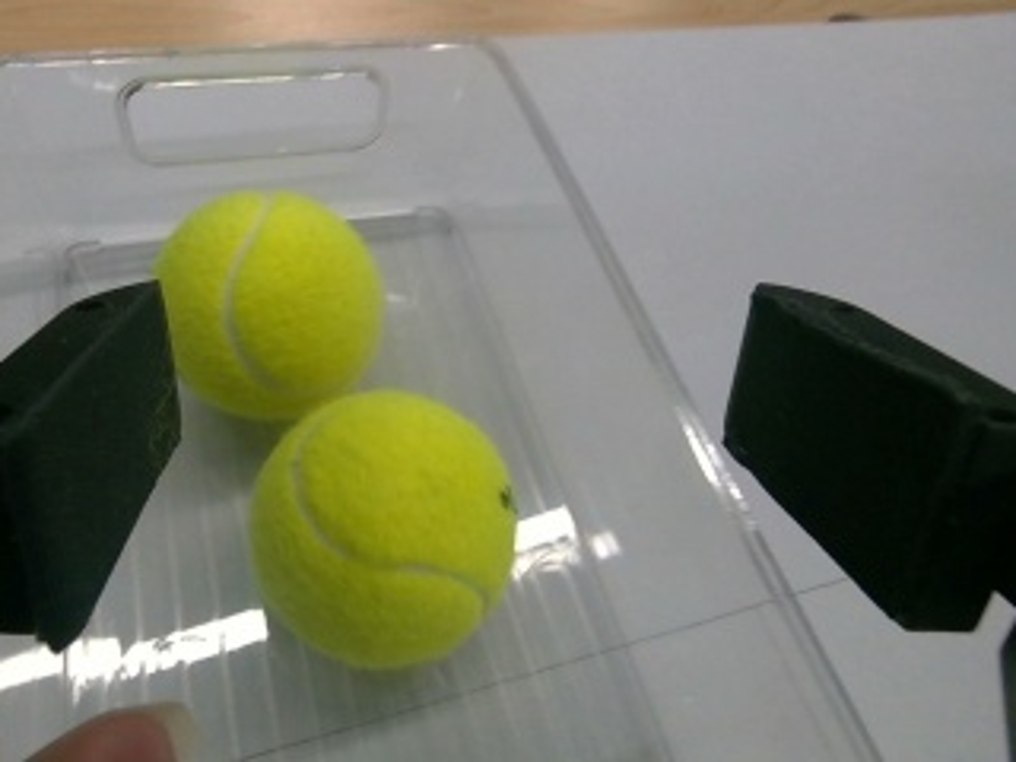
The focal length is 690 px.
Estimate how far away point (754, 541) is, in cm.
14.3
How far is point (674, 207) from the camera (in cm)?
30.9
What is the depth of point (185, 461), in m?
0.21
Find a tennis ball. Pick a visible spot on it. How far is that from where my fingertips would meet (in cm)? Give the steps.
Where the fingertips would meet: at (439, 351), depth ~ 10.8 cm
Tennis ball: at (382, 515), depth ~ 14.8 cm
Ahead = object depth - fingertip depth = 14.8 - 10.8 = 4.0 cm
Right of the fingertips ~ -1.0 cm
Down from the fingertips ~ 3.3 cm
Straight-line distance = sqrt(ahead**2 + right**2 + down**2) = sqrt(4.0**2 + (-1.0)**2 + 3.3**2) = 5.3 cm
